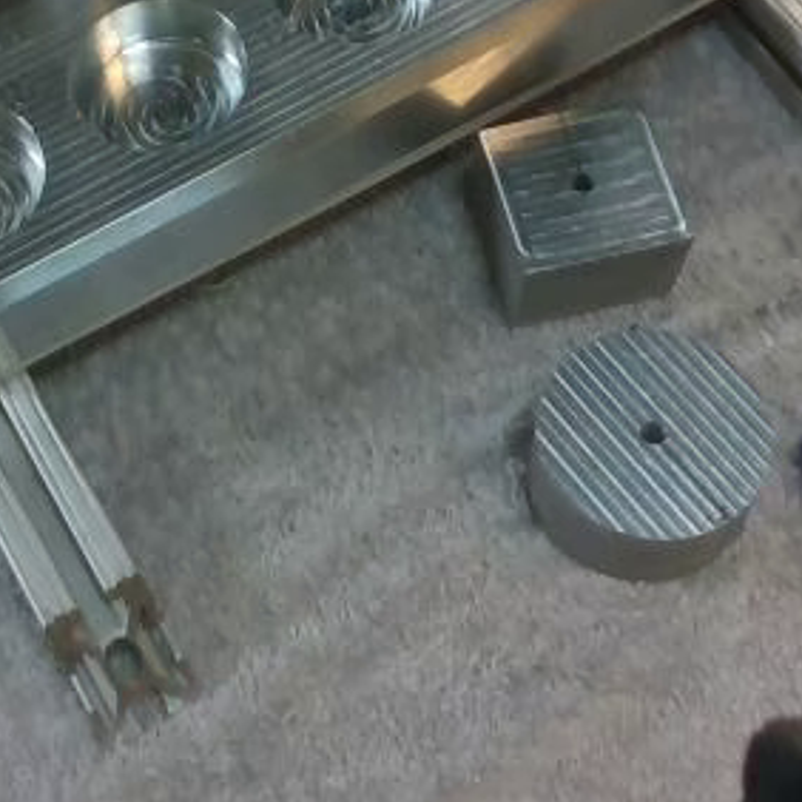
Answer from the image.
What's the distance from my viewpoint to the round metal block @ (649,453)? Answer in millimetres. 371
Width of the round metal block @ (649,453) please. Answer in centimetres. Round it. 5
